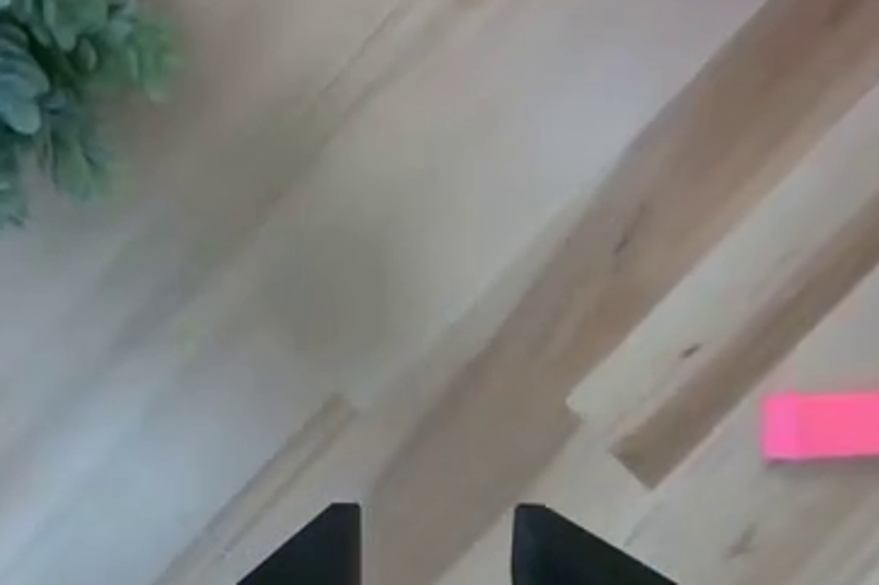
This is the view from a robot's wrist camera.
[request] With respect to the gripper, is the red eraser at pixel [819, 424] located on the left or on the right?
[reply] From what I can see, right.
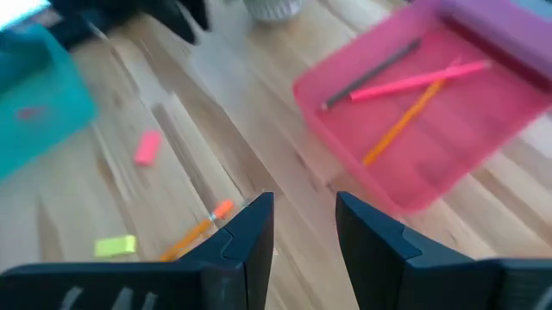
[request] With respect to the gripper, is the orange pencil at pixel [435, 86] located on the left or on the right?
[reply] From what I can see, right.
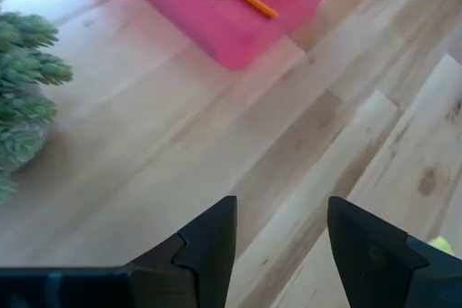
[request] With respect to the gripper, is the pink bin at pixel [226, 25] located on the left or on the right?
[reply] From what I can see, left.
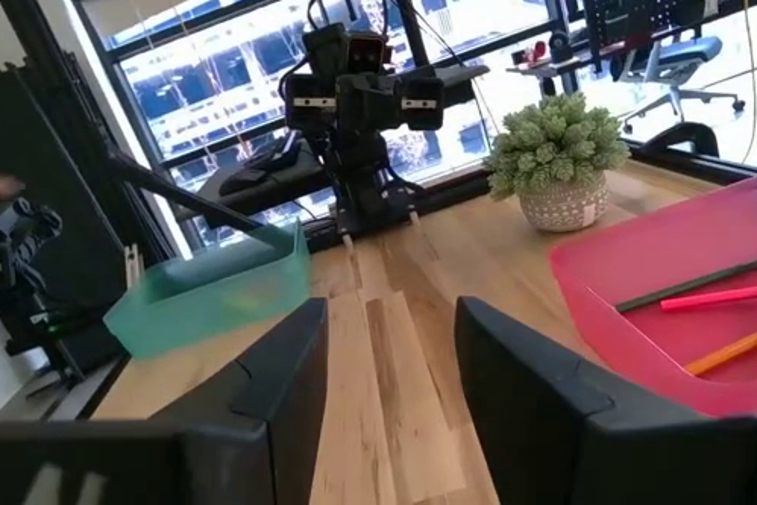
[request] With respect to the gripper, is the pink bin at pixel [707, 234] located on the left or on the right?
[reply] From what I can see, right.
